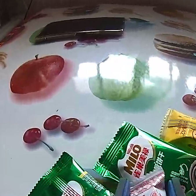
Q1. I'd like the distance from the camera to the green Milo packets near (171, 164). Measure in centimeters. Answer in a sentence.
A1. The z-distance from the camera to the green Milo packets near (171, 164) is 11.5 cm.

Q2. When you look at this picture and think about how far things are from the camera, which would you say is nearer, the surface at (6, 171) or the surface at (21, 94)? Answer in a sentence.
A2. Of the two, the surface at (6, 171) and the surface at (21, 94), the one nearest the camera is the surface at (6, 171).

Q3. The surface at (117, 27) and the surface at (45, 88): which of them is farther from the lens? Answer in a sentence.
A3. Of the two, the surface at (117, 27) and the surface at (45, 88), the farther is the surface at (117, 27).

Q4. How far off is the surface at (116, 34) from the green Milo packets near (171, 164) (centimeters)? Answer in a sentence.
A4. The actual distance between the green Milo packets near (171, 164) and the surface at (116, 34) is close to 24.0 cm.

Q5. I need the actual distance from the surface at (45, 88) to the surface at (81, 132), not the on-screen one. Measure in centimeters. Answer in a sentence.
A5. Measured point to point, the surface at (45, 88) and the surface at (81, 132) are 8.4 cm apart.

